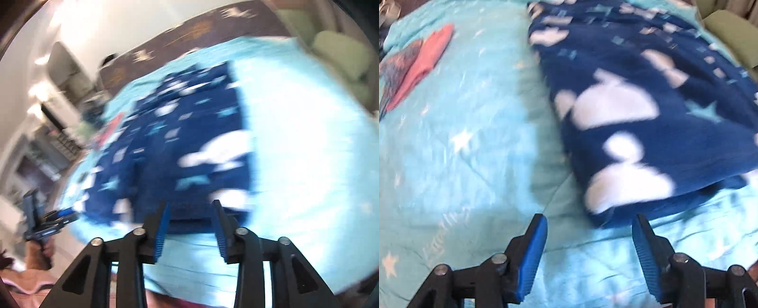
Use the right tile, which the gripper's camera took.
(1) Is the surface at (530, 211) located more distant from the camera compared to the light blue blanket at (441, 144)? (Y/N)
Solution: N
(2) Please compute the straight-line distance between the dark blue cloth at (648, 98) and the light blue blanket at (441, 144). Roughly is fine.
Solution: Somewhere around 197 millimetres.
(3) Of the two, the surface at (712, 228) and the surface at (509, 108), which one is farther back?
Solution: The surface at (509, 108) is farther.
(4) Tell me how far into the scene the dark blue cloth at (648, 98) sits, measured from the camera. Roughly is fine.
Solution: That's 159 millimetres.
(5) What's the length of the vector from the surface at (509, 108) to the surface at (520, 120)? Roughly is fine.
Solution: approx 23 millimetres
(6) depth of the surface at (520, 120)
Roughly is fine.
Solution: Depth: 186 millimetres.
